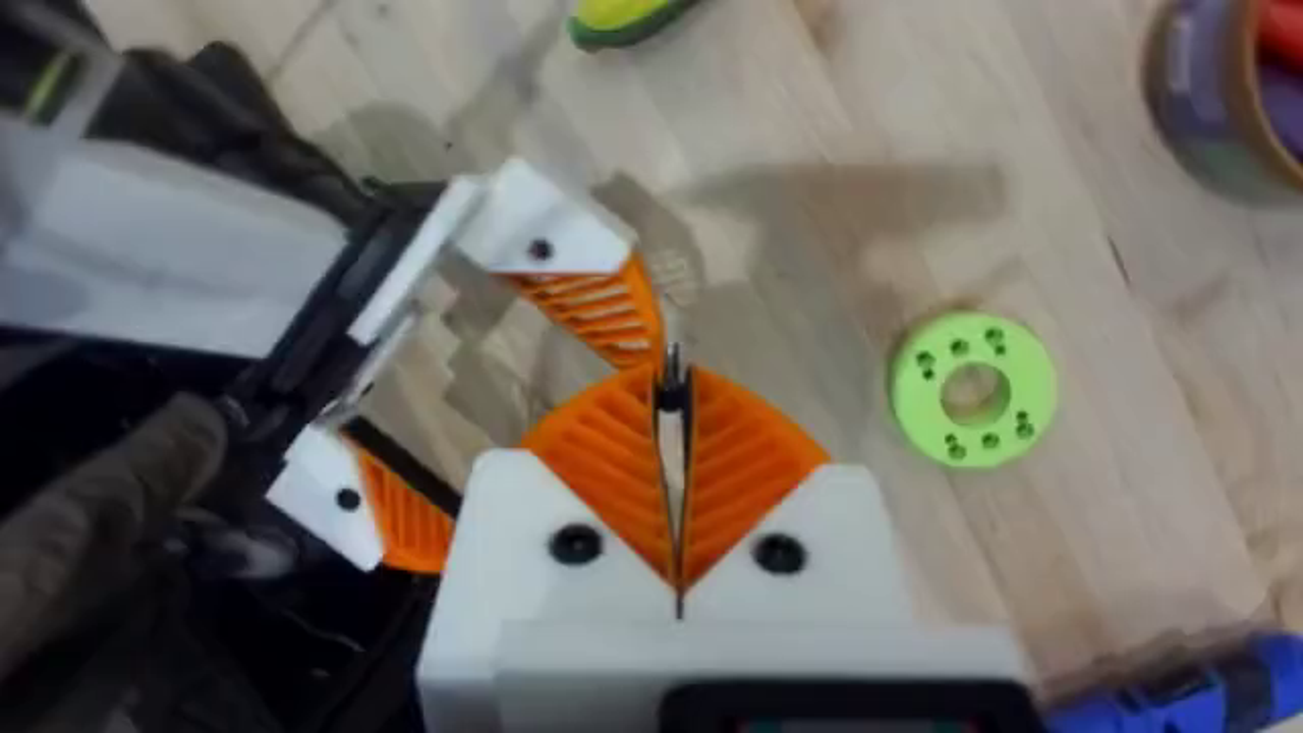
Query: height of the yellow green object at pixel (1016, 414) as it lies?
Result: It's 21 mm tall.
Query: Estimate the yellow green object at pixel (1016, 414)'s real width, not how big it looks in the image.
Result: Around 88 mm, I'd say.
